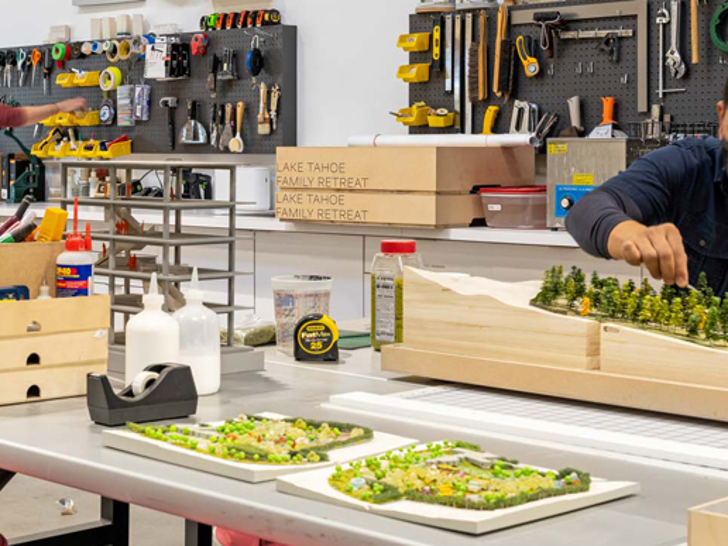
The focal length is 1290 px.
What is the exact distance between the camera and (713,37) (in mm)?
4186

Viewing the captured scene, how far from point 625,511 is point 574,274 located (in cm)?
73

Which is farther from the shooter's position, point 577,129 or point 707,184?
point 577,129

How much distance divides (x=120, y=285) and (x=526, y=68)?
9.07ft

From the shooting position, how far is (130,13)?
652cm

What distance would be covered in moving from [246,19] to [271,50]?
0.21 m

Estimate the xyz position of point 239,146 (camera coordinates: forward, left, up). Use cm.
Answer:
(580, 55, 57)

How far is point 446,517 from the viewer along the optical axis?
1207 millimetres

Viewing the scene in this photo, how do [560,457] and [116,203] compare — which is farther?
[116,203]

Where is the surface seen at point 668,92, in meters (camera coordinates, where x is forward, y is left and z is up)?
(4.34, -1.04, 0.62)

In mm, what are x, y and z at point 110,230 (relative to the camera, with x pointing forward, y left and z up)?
(2203, 422, 72)

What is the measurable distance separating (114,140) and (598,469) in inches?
206

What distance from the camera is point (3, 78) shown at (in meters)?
7.16

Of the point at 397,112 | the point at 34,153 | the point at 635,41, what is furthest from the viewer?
the point at 34,153

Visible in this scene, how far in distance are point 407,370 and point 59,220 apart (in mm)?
637

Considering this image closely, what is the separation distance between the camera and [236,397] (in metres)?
1.91

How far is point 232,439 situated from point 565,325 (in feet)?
1.76

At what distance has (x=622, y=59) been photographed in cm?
447

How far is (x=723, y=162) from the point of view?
2376 mm

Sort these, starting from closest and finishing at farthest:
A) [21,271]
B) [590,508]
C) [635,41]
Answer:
1. [590,508]
2. [21,271]
3. [635,41]

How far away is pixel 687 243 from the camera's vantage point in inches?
94.4

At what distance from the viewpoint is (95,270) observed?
218 centimetres
